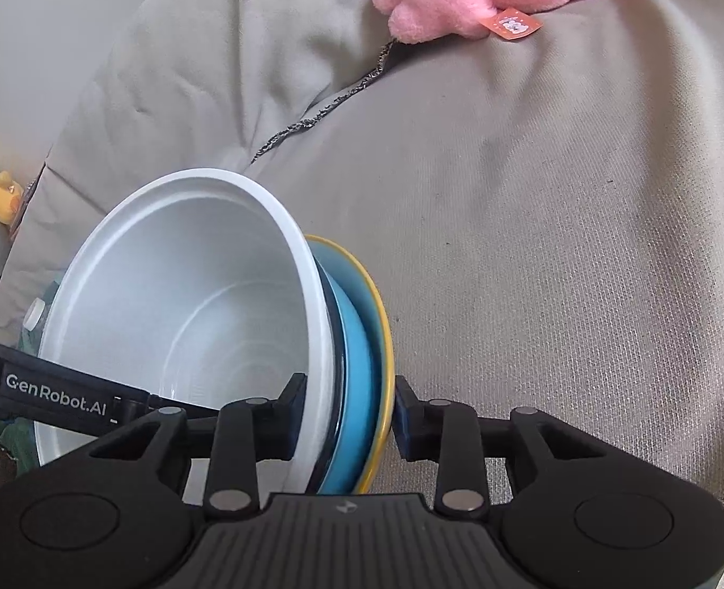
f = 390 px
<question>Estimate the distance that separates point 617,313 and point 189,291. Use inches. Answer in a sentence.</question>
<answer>That's roughly 7.0 inches.</answer>
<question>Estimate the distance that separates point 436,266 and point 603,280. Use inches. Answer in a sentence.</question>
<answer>That's roughly 3.4 inches.</answer>
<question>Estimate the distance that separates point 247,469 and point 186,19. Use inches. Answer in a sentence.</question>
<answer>That's roughly 19.7 inches.</answer>
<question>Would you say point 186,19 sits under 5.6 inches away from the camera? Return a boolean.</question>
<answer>False</answer>
